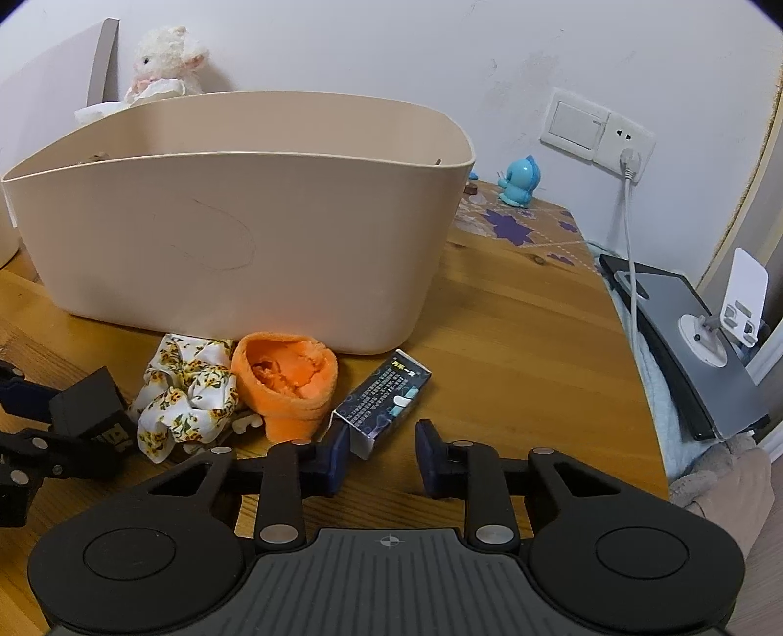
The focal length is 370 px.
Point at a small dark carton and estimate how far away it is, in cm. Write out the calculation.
Location: (381, 400)
Edge pixels: (360, 384), (401, 420)
Size in pixels = sqrt((401 - 360)^2 + (420 - 384)^2) = 55 px
True size ≈ 2.5 cm
Distance from the camera = focal length * true size / size in pixels = 370 * 2.5 / 55 = 16.8 cm
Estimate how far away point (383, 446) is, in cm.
17.7
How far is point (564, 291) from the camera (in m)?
0.311
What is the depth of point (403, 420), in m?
0.189
